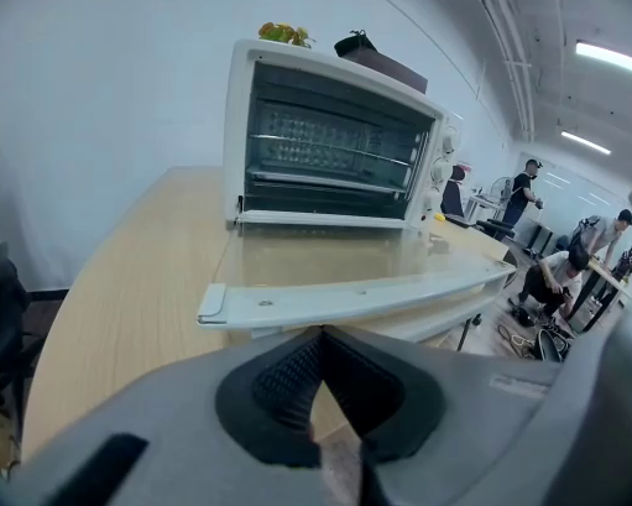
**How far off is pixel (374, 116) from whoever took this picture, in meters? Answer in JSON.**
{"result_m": 0.309}

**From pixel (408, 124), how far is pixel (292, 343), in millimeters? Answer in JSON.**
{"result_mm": 431}

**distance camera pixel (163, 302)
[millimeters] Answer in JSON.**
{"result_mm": 151}

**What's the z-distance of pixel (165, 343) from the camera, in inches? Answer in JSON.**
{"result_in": 4.7}

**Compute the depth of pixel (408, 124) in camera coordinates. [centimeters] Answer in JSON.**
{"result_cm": 30.9}

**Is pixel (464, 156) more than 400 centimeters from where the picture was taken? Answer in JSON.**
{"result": false}

